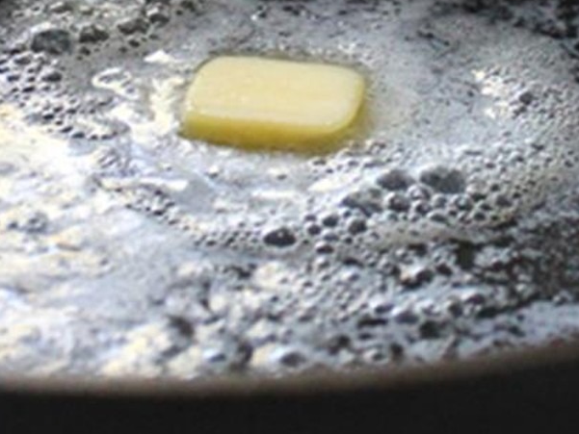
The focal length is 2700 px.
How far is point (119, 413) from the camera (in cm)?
42.2
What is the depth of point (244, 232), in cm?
55.2
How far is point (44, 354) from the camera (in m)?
0.519
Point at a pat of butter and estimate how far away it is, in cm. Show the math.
Location: (272, 103)
Edge pixels: (185, 103), (364, 100)
Span in the image = sqrt((364 - 185)**2 + (103 - 100)**2) = 179 px
Real span ~ 3.8 cm
Distance from the camera = focal length * real span / span in the image = 2700 * 3.8 / 179 = 57.3 cm
